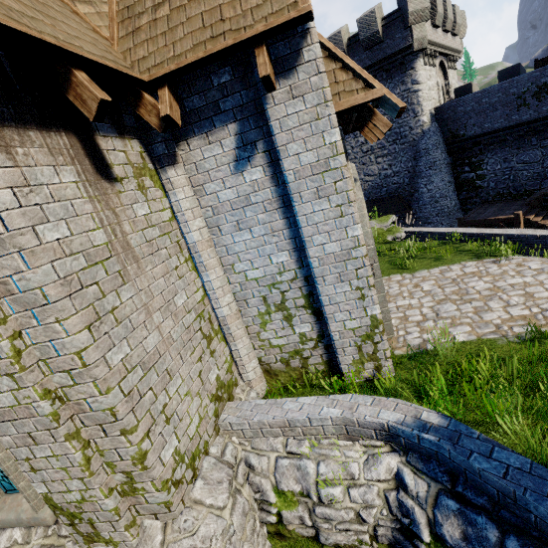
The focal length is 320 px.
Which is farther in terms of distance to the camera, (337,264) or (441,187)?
(441,187)

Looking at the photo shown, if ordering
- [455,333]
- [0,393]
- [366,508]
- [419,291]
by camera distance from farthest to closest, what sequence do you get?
[419,291] > [455,333] > [366,508] > [0,393]

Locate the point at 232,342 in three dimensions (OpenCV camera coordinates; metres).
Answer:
(-0.81, 1.36, 6.30)

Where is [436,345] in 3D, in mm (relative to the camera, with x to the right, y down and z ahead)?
(3307, 1459, 6274)

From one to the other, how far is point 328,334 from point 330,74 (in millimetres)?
4508

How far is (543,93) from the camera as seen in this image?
17.5 meters

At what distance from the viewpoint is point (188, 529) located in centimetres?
400

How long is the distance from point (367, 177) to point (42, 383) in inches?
1018

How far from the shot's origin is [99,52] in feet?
14.2

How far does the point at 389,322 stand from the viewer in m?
7.09

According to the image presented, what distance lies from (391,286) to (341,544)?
22.7 feet

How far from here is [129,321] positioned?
13.5 feet

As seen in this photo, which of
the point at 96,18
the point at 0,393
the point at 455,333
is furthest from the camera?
the point at 455,333

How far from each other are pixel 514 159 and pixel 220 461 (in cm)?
2462

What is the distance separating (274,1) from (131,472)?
6301 mm

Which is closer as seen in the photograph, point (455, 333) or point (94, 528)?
point (94, 528)

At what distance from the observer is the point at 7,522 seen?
4.58 m

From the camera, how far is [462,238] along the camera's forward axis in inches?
458

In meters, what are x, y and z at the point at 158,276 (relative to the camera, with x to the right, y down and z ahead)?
(-1.71, 0.05, 4.87)

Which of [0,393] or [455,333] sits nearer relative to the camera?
[0,393]

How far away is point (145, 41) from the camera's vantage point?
499cm

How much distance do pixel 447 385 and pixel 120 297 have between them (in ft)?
17.5

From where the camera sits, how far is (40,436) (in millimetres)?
3683
